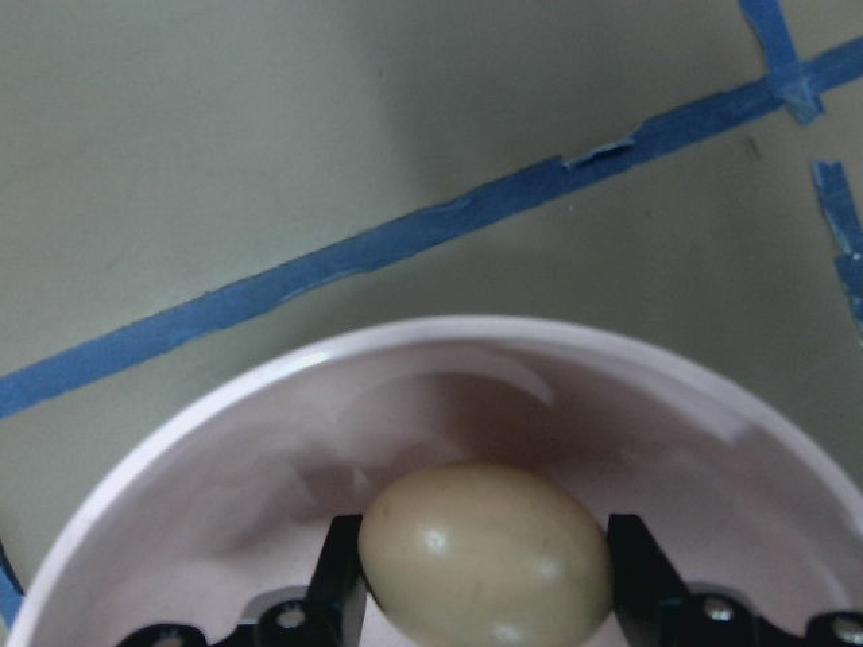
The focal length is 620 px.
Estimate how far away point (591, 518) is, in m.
0.14
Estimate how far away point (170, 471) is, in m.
0.15
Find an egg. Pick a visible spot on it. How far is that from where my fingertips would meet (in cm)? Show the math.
Where the fingertips would meet: at (483, 549), depth ~ 16.0 cm
Egg: at (480, 553), depth ~ 12.5 cm
Forward = object depth - fingertip depth = 12.5 - 16.0 = -3.5 cm
Right of the fingertips ~ -0.3 cm
Down from the fingertips ~ -1.2 cm
Straight-line distance = sqrt(forward**2 + right**2 + down**2) = sqrt((-3.5)**2 + (-0.3)**2 + (-1.2)**2) = 3.7 cm
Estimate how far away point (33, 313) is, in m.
0.16
